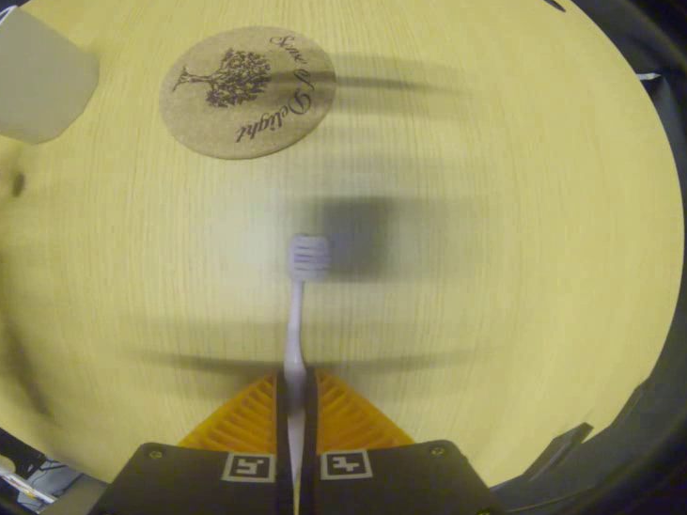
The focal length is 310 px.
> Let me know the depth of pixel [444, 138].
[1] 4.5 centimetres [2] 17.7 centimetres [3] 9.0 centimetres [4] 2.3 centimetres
[2] 17.7 centimetres
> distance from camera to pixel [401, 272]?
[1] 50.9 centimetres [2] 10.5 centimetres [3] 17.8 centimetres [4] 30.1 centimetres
[3] 17.8 centimetres
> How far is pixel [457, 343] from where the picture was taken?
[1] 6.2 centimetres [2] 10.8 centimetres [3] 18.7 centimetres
[3] 18.7 centimetres
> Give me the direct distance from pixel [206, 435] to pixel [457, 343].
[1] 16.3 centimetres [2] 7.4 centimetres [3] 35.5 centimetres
[1] 16.3 centimetres
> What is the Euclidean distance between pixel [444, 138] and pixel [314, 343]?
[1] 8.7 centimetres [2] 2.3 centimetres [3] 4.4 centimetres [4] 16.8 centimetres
[4] 16.8 centimetres
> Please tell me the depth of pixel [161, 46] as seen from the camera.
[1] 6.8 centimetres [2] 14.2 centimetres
[2] 14.2 centimetres
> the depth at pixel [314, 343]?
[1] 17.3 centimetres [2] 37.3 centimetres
[1] 17.3 centimetres
